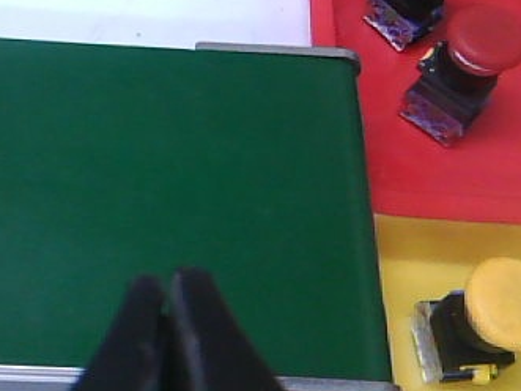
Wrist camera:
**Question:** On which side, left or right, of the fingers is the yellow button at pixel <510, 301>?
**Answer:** right

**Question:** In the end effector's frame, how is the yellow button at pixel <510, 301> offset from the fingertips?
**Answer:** right: 12.9 cm, down: 10.0 cm and forward: 16.1 cm

